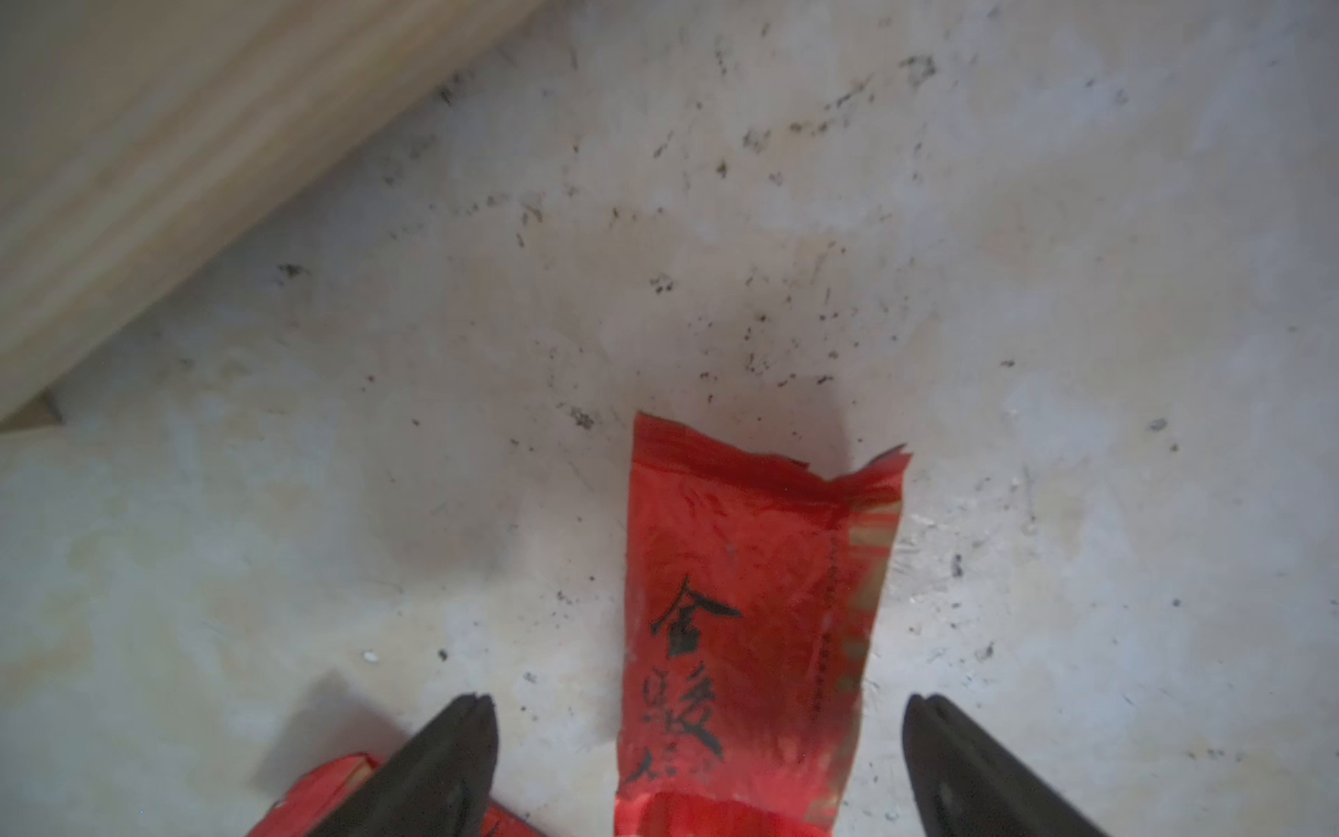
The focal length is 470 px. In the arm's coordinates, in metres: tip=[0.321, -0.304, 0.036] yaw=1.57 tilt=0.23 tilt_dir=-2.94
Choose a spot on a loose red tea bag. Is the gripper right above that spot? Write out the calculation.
Loose red tea bag: at (754, 616)
Where the gripper would land: (686, 709)
Gap right in the picture ≈ 0.012 m
Gap up in the picture ≈ 0.025 m
Picture right, in the arm's axes = (cos(yaw), sin(yaw)) = (cos(1.57), sin(1.57)) = (0.001, 1.000)
Picture up, in the arm's axes = (-sin(yaw), cos(yaw)) = (-1.000, 0.001)
Move = gap right · picture right + gap up · picture up = 0.012 · (0.001, 1.000) + 0.025 · (-1.000, 0.001) = (-0.025, 0.012) m
New position = tip + move = (0.321, -0.304) + (-0.025, 0.012) = (0.296, -0.292) m
Distance to move = √((-0.025)² + 0.012²) = 0.028 m
Lined up (within 0.02 m)? 0.028 ≥ 0.02, so no
